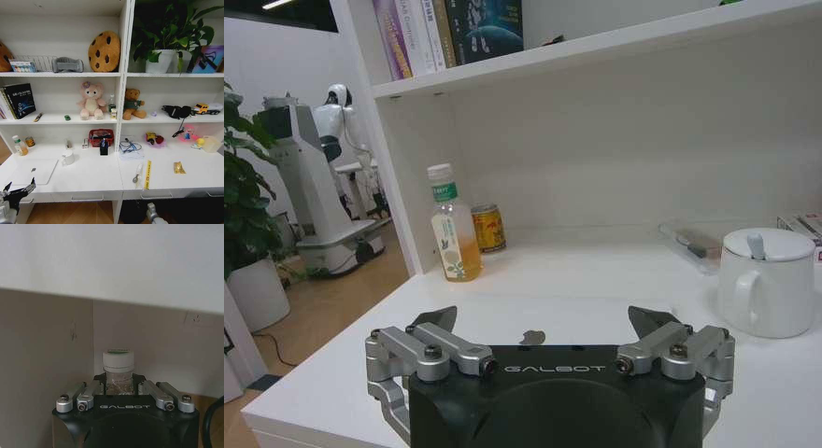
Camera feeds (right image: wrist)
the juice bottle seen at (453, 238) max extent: 20cm
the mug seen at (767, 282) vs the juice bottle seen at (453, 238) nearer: The mug
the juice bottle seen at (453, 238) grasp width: 7cm
